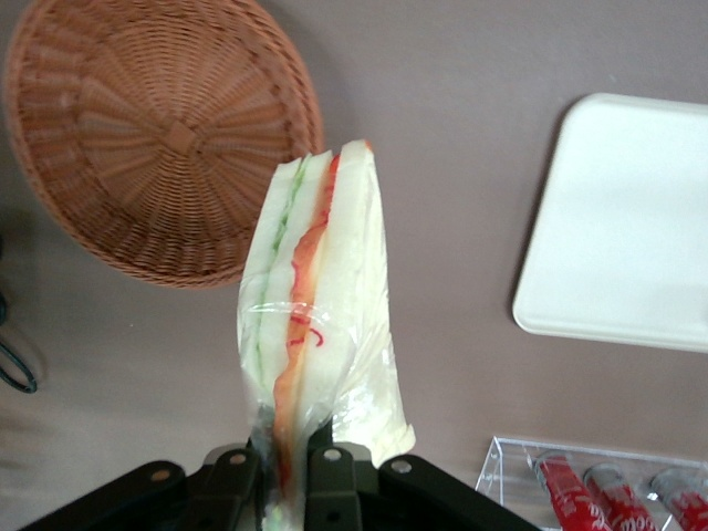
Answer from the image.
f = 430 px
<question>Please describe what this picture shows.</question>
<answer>A black gripper holds a sandwich in clear wrapping above a grey surface on which there are a round wicker basket, a white tray and a clear container of red cans.</answer>
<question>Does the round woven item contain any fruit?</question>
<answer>No, it is empty.</answer>
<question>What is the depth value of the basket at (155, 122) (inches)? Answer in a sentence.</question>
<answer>The distance between the camera and the basket at (155, 122) comes out to 16.7 in.</answer>
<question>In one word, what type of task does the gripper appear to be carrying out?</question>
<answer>Grasping</answer>
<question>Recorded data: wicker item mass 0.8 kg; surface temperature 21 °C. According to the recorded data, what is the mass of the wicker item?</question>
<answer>0.8 kg</answer>
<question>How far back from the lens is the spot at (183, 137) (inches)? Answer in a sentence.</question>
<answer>Seen from the camera, the spot at (183, 137) lies at a depth of 16.9 in.</answer>
